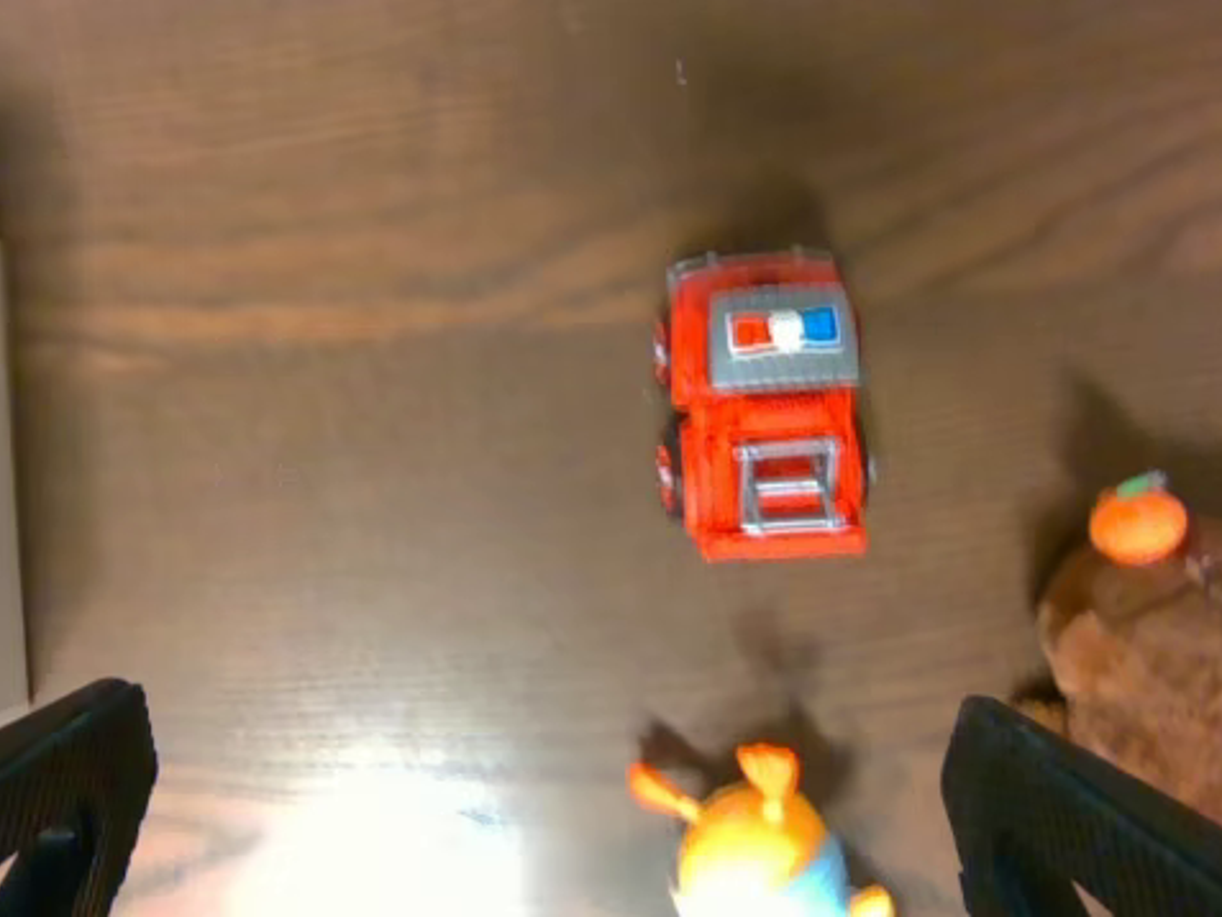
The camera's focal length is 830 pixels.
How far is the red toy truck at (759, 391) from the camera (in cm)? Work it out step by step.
True size ≈ 9.3 cm
Opposite edges: (755, 258), (765, 558)
Size in the image = √((765 − 755)² + (558 − 258)²) = 300 px
Distance from the camera = focal length × true size / size in the image = 830 × 9.3 / 300 = 25.7 cm
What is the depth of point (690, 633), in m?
0.29
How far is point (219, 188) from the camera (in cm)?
32.1
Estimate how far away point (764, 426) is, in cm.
24.3
